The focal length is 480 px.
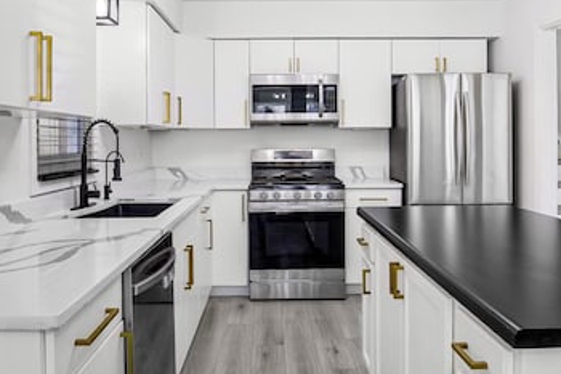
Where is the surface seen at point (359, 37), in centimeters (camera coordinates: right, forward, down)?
(69, 406, -131)

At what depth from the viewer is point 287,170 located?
14.1 feet

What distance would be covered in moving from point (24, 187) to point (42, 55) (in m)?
0.75

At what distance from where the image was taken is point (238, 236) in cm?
384

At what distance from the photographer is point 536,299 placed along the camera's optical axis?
103 centimetres

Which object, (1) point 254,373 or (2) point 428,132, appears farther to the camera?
(2) point 428,132

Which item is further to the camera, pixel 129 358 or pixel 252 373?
pixel 252 373

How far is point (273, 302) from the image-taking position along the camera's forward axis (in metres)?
3.78

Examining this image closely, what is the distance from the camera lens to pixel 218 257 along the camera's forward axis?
386 centimetres

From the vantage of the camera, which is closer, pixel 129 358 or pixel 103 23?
pixel 129 358

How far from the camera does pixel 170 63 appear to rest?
12.3ft

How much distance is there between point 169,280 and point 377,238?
891 millimetres

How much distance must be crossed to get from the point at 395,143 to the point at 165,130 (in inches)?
81.4

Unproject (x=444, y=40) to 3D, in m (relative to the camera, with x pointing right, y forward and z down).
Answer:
(1.44, 4.10, -1.29)

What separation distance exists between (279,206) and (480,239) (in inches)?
88.4

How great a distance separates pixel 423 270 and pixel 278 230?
2.41 m

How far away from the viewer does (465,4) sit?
411 cm

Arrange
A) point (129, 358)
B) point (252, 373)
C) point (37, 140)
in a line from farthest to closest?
point (252, 373) > point (37, 140) > point (129, 358)

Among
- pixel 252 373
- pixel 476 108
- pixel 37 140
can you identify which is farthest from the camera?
pixel 476 108

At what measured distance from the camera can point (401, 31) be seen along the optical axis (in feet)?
13.4

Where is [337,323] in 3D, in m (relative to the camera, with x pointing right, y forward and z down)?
(0.38, 3.33, 0.90)

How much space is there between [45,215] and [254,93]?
2227 millimetres

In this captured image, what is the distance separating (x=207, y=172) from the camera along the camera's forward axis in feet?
14.4
